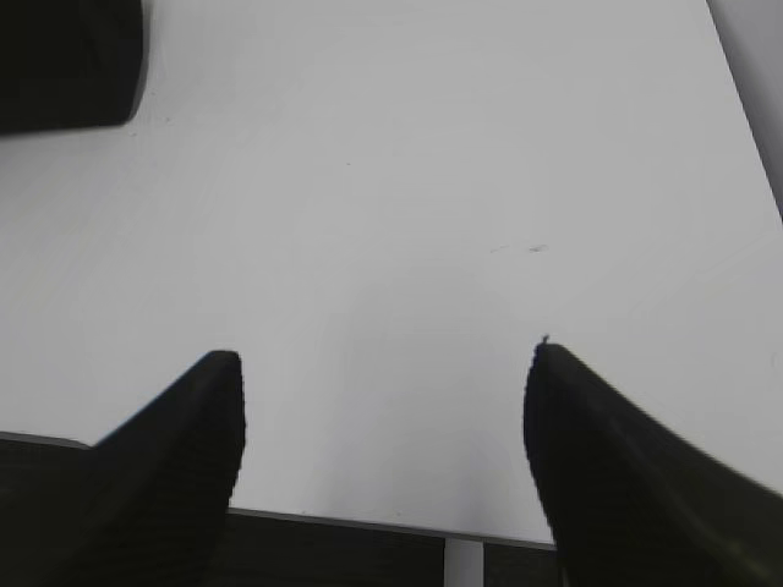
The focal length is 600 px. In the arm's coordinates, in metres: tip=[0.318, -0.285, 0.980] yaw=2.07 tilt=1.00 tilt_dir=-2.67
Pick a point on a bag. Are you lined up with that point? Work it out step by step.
Bag: pixel (61, 61)
Spot straight below the gripper: (361, 548)
Error right in the image ≈ -0.191 m
Error up in the image ≈ 0.272 m
Image right, in the arm's axes = (cos(yaw), sin(yaw)) = (cos(2.07), sin(2.07)) = (-0.479, 0.878)
Image up, in the arm's axes = (-sin(yaw), cos(yaw)) = (-0.878, -0.479)
Move = error right × image right + error up × image up = -0.191 × (-0.479, 0.878) + 0.272 × (-0.878, -0.479) = (-0.147, -0.298) m
New position = tip + move = (0.318, -0.285) + (-0.147, -0.298) = (0.171, -0.583) m
Distance to move = √((-0.147)² + (-0.298)²) = 0.332 m
Lined up (within 0.02 m)? 0.332 ≥ 0.02, so no
